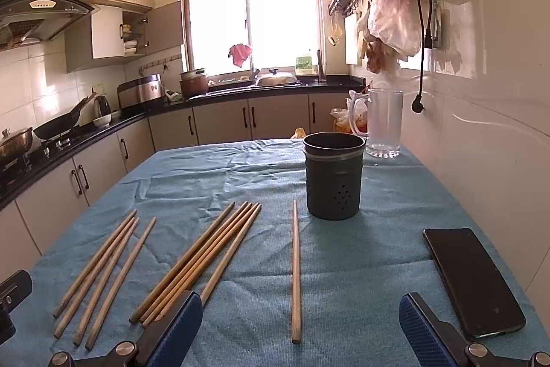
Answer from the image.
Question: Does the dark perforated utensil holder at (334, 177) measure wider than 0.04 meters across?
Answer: Yes.

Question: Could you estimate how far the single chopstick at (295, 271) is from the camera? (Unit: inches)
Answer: 10.3

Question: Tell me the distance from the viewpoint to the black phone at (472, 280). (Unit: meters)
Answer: 0.227

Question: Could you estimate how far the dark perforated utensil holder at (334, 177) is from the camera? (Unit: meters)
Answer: 0.316

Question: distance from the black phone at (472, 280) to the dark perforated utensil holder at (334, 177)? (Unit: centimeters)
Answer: 20.1

